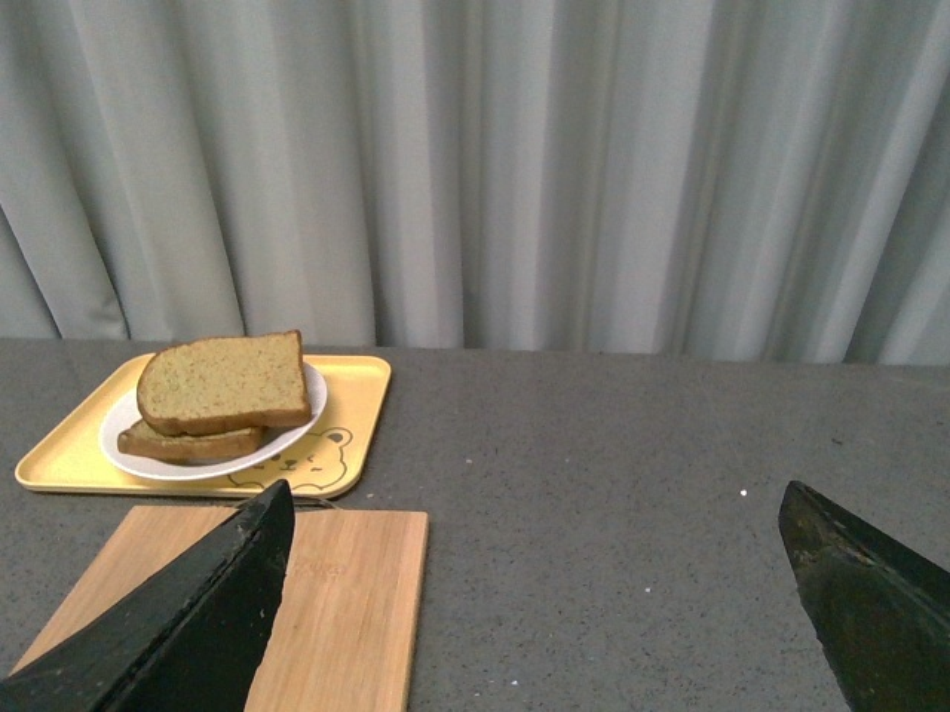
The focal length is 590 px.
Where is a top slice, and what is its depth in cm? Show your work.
Position in the image: (205, 386)
Endpoints: (136, 392), (305, 377)
Apparent span = √((305 − 136)² + (392 − 377)²) = 170 px
Physical span ≈ 14.4 cm
Depth = focal length × physical span / apparent span = 590 × 14.4 / 170 = 50.0 cm
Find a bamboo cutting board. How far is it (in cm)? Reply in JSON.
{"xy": [345, 623], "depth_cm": 37.3}
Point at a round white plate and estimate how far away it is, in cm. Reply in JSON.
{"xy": [123, 414], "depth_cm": 56.1}
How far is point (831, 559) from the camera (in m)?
0.086
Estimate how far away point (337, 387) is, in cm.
65.1
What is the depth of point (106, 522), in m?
0.478
